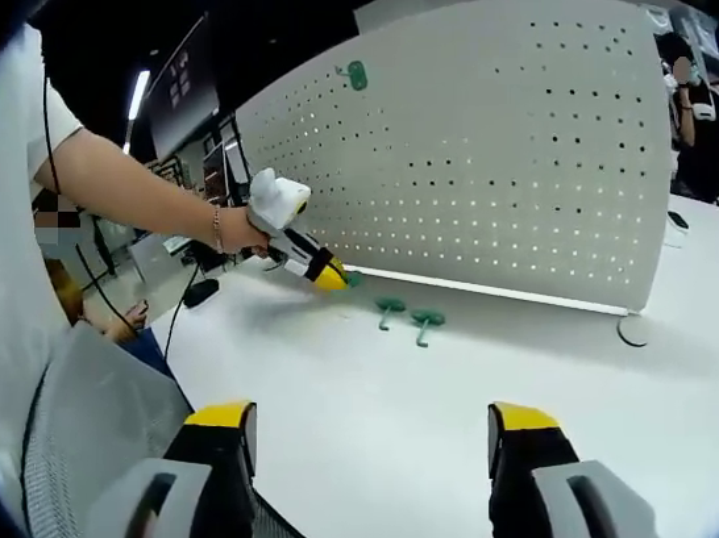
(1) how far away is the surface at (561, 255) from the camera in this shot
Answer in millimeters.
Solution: I'd say 265 mm.
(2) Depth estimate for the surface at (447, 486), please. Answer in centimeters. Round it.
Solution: Maybe 16 cm.
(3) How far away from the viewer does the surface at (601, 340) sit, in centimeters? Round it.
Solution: Its depth is about 22 cm.
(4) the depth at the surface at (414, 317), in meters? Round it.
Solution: 0.34 m from the camera.
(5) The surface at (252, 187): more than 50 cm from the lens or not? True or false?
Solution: False.
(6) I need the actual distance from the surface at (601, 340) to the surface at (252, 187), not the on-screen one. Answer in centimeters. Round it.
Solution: My estimate is 47 cm.
